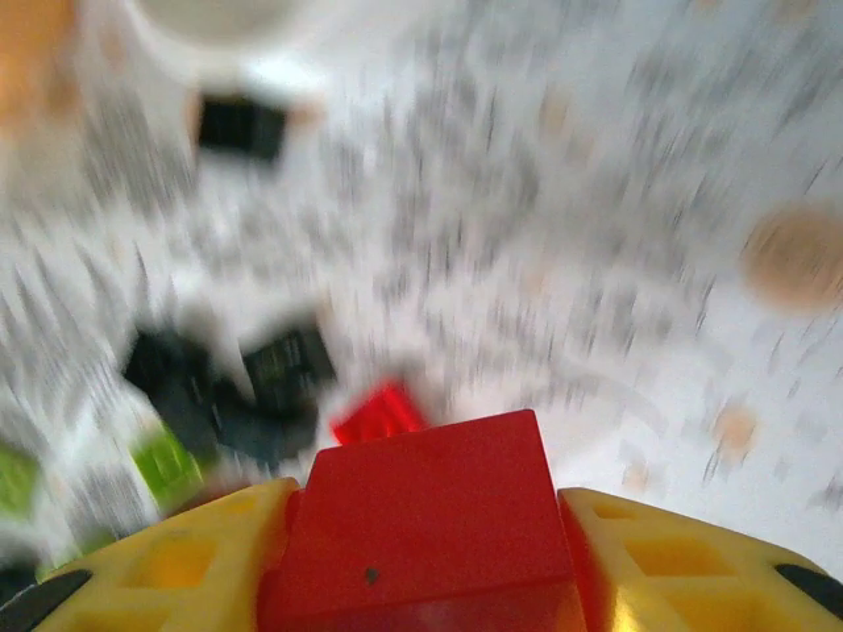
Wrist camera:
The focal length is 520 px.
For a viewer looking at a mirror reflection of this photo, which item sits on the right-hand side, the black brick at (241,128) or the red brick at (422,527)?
the black brick
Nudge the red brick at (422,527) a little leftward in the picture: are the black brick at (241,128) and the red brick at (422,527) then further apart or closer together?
closer together
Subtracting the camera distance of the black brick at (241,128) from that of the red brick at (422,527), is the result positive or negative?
negative
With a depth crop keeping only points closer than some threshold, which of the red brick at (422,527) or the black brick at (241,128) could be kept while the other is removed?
the red brick
